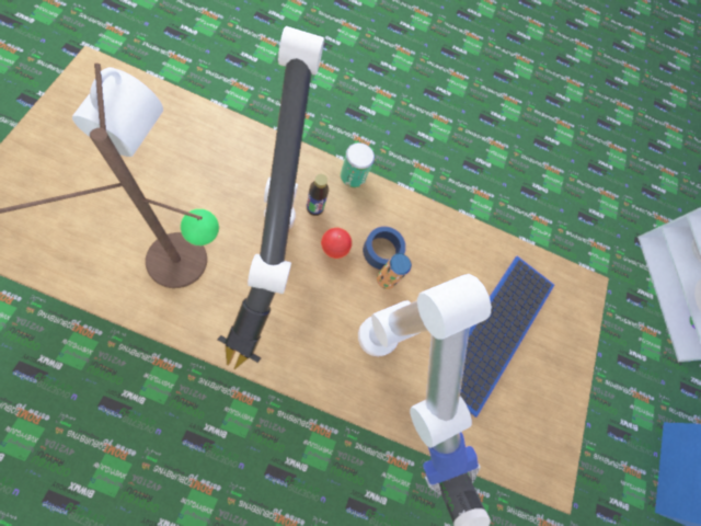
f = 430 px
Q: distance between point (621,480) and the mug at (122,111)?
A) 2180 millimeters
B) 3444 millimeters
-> A) 2180 millimeters
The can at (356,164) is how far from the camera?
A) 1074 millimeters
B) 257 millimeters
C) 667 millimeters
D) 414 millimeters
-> A) 1074 millimeters
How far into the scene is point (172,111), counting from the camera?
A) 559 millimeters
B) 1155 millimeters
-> B) 1155 millimeters
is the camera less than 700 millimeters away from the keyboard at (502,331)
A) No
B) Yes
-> A) No
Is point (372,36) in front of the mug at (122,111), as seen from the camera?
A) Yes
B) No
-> B) No
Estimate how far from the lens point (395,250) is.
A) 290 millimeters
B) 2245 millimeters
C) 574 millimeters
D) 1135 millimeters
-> D) 1135 millimeters
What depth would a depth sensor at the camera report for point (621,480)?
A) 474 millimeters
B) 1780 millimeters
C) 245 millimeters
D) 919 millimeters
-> B) 1780 millimeters
